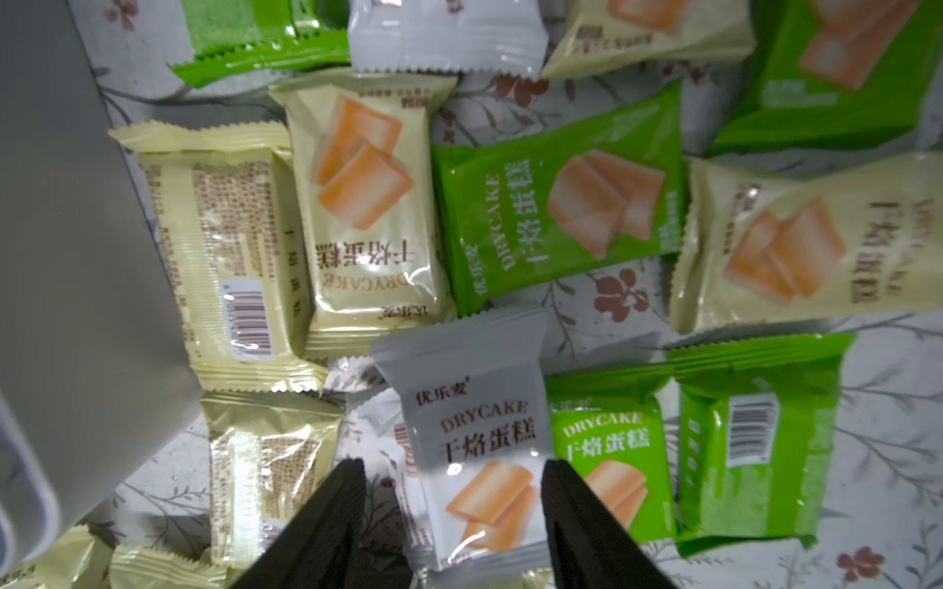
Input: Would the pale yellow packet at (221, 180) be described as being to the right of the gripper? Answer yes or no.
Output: no
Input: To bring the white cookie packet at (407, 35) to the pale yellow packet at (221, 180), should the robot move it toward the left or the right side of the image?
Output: left
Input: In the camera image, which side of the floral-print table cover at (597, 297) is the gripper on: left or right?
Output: left
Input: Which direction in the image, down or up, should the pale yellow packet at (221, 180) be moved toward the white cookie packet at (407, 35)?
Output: up
